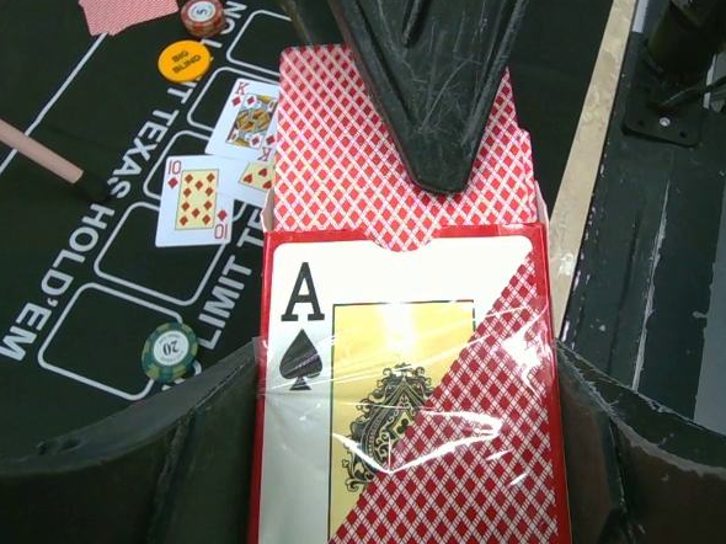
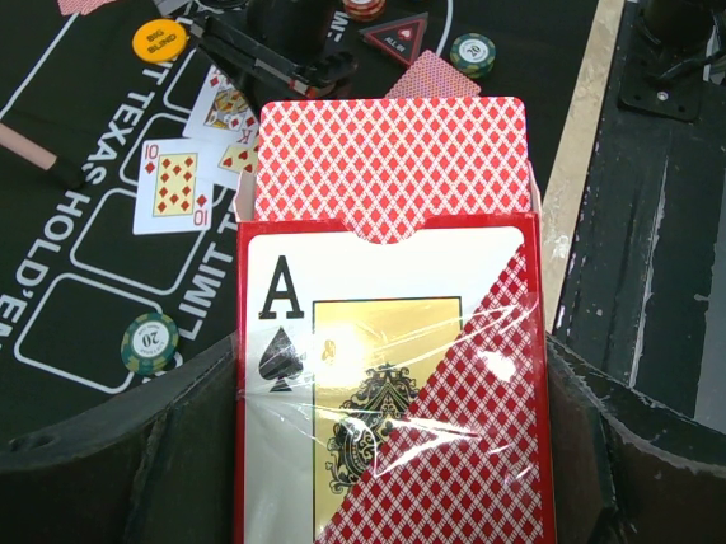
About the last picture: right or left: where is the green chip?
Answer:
Left
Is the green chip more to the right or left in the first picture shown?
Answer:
Left
